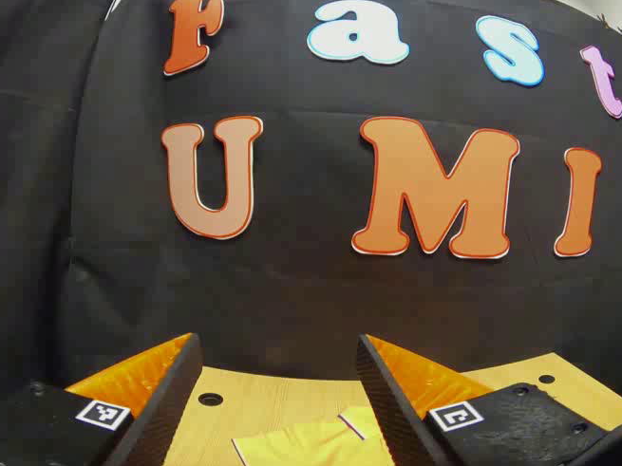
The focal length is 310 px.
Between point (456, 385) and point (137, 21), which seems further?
point (137, 21)

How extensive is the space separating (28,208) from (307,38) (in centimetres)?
82.4

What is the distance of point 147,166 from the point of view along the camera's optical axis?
2.258ft

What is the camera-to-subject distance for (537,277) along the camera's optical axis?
21.39 inches

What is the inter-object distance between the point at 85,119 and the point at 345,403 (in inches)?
42.00

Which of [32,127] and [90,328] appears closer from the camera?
[32,127]

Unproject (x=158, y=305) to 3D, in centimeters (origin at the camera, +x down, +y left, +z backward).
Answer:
(23.0, 40.7, -72.7)

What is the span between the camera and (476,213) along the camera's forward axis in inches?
22.13

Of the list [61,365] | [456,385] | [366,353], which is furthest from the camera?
[61,365]

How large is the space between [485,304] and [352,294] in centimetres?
31.0

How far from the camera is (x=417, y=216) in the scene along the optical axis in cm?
59.5

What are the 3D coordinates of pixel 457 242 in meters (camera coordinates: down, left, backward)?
(0.027, -0.306, -0.582)

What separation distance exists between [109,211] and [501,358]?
1.152 m

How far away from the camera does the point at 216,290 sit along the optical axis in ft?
2.394

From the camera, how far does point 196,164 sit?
0.685 m

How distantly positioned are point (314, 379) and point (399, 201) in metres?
0.551

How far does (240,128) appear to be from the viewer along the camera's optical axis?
24.73 inches

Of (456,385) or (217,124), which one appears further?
(217,124)

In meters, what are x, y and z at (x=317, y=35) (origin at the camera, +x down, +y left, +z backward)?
(-0.525, -0.028, -0.574)

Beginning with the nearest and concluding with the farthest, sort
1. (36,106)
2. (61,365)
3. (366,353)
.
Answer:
(366,353)
(36,106)
(61,365)

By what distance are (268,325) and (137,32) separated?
103.7 cm

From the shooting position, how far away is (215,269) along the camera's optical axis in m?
0.721

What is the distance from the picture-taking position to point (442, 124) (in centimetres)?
55.6
